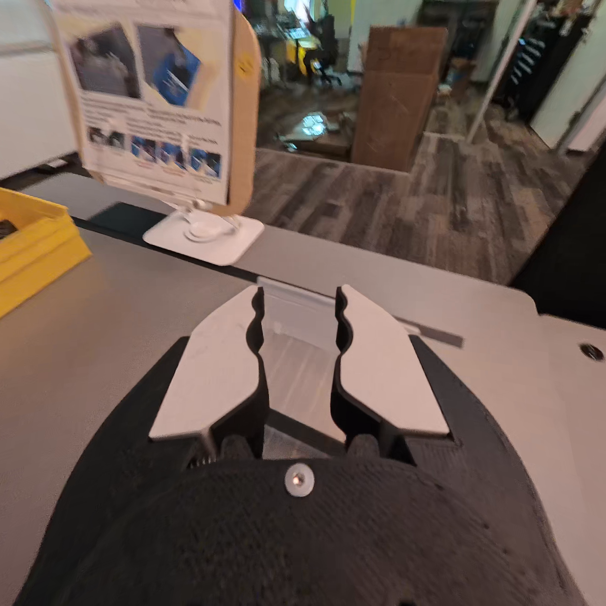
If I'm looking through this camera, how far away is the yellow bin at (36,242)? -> 16 in.
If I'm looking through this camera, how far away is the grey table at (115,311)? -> 17 in.
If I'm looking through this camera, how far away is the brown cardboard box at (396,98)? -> 81 in.
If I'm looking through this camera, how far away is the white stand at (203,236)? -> 21 in.
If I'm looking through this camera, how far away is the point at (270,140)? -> 117 in.
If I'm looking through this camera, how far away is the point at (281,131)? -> 126 in.
